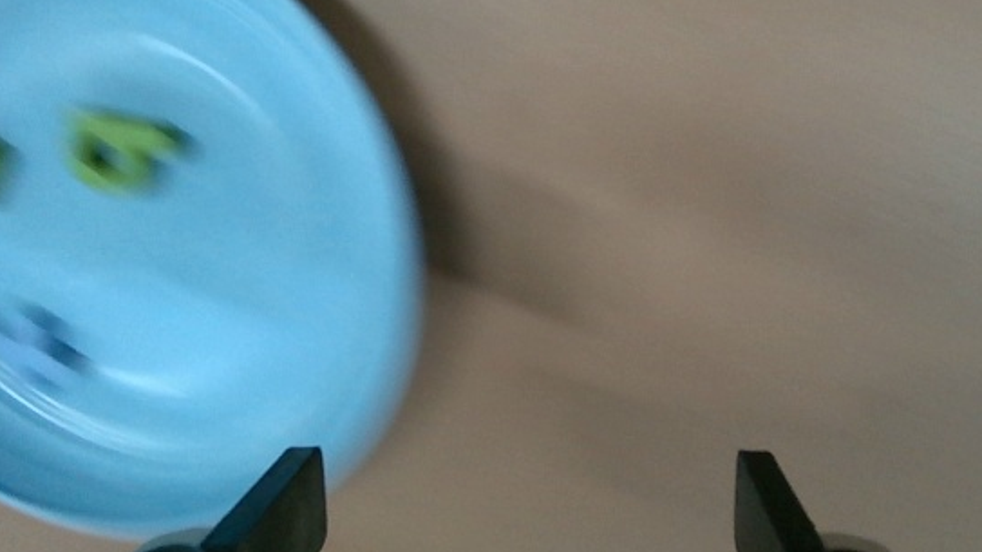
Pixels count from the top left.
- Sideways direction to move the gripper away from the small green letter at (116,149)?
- Right
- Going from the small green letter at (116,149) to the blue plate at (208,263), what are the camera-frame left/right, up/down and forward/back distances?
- Right 2.4 centimetres / down 3.6 centimetres / forward 0.9 centimetres
